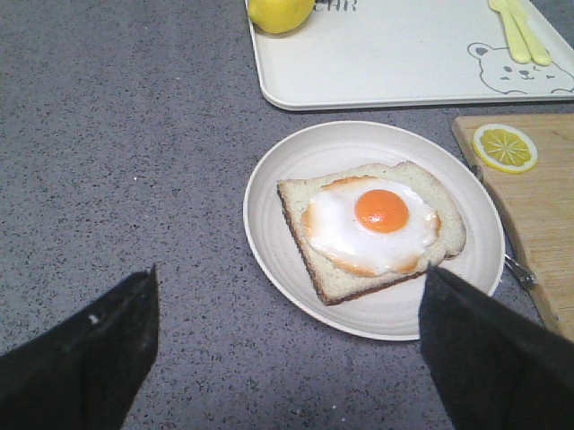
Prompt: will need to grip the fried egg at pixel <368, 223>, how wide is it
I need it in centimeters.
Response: About 8.9 cm.

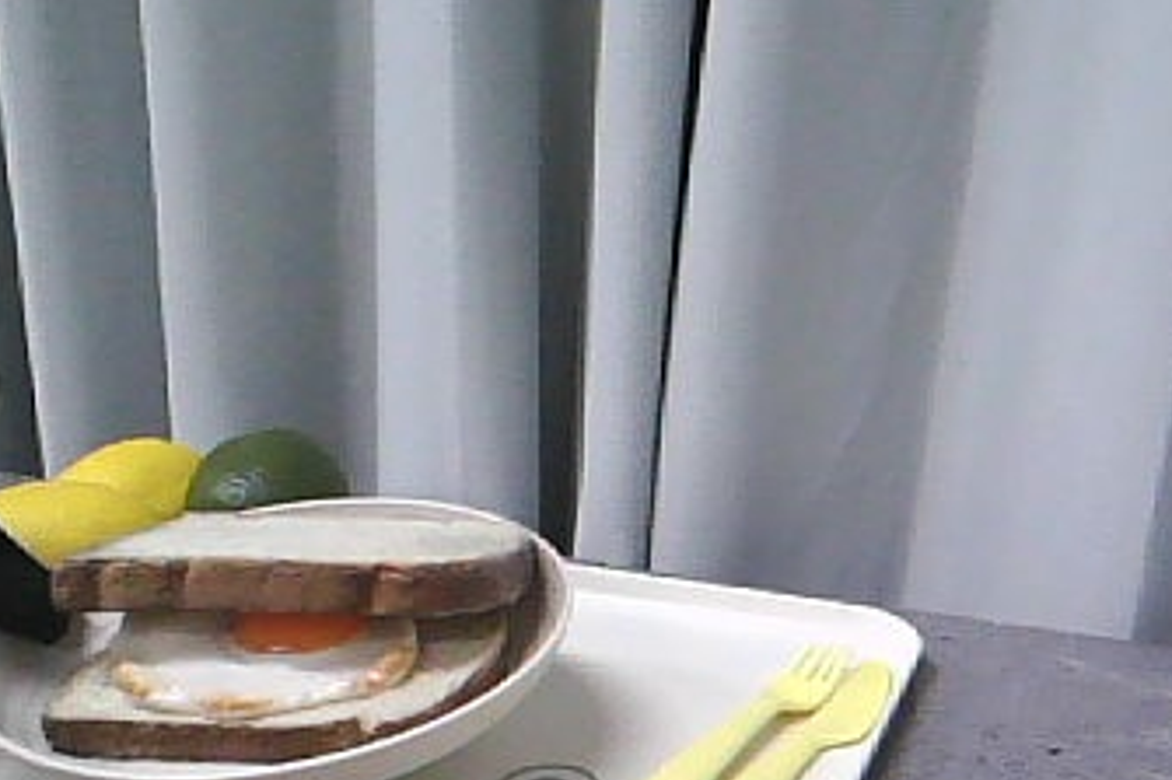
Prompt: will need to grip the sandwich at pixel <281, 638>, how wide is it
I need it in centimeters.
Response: About 13.3 cm.

